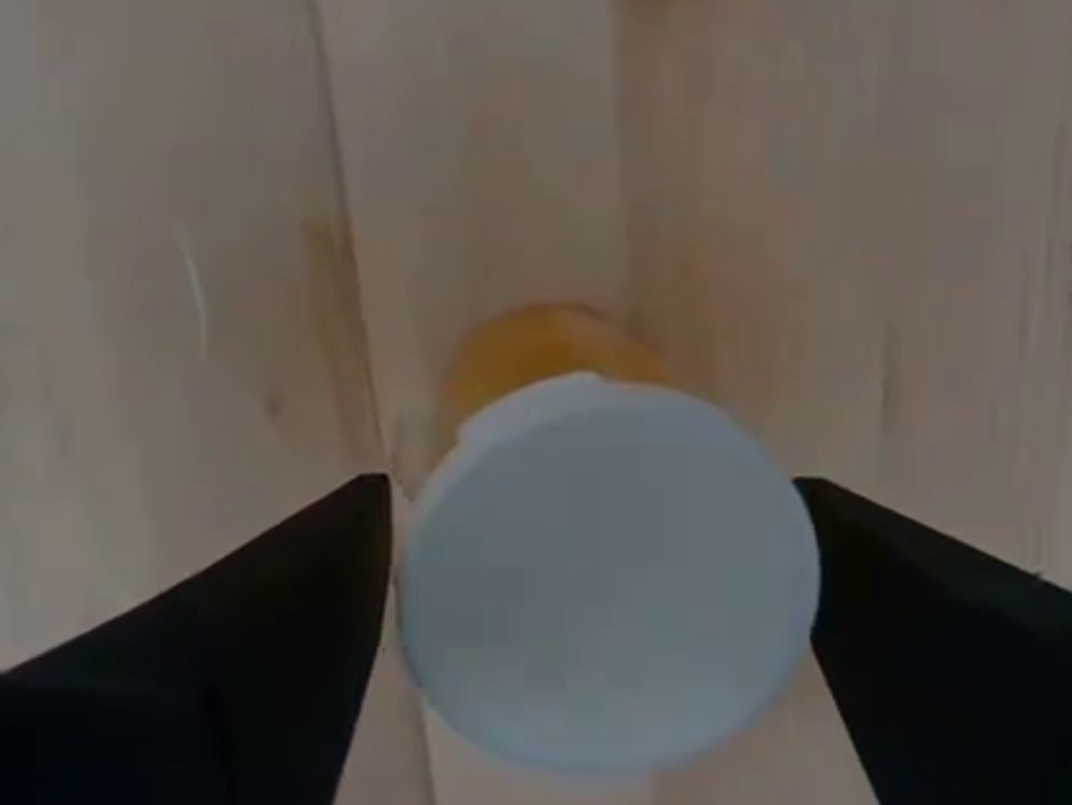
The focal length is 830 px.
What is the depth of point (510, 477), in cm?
8.8
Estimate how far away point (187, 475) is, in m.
0.152
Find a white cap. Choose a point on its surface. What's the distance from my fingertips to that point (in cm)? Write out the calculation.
Where the fingertips would meet: pixel (606, 523), depth ≈ 11.0 cm
White cap: pixel (612, 561), depth ≈ 9.1 cm
Ahead = object depth - fingertip depth = 9.1 - 11.0 = -1.9 cm
Right of the fingertips ≈ -0.1 cm
Down from the fingertips ≈ 0.1 cm
Straight-line distance = √(ahead² + right² + down²) = √((-1.9)² + (-0.1)² + 0.1²) = 1.9 cm
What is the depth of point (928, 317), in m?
0.156
